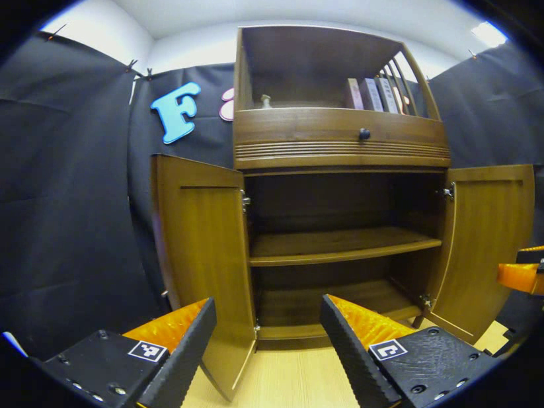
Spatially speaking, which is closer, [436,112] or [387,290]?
[436,112]

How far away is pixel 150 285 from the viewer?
0.79 m

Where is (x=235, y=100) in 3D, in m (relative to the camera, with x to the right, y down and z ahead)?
(-0.081, -0.263, 0.419)

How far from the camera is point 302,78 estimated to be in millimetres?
735

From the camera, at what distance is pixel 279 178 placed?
0.77 m

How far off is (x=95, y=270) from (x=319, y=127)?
844 mm

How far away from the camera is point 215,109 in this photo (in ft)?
2.77

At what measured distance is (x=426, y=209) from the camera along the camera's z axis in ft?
1.69

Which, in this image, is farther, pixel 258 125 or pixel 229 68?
pixel 229 68

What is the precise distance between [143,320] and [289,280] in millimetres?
666

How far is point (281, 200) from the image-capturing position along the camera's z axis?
768mm

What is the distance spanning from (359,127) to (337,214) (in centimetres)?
43.0

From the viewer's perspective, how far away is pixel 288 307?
62.5cm

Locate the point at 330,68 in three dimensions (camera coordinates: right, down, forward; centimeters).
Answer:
(23.2, -60.8, 65.1)

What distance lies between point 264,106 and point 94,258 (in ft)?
2.94

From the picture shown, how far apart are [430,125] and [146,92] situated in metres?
1.17

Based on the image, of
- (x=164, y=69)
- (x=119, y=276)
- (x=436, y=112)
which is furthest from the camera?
(x=164, y=69)

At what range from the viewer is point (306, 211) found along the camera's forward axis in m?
0.77

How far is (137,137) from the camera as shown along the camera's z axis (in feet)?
2.50

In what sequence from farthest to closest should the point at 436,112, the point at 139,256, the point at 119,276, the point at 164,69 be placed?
the point at 164,69 > the point at 139,256 > the point at 119,276 > the point at 436,112

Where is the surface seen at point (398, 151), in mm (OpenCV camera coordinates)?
(287, -136, 407)

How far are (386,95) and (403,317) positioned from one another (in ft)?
2.76

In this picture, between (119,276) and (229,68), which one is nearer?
(119,276)
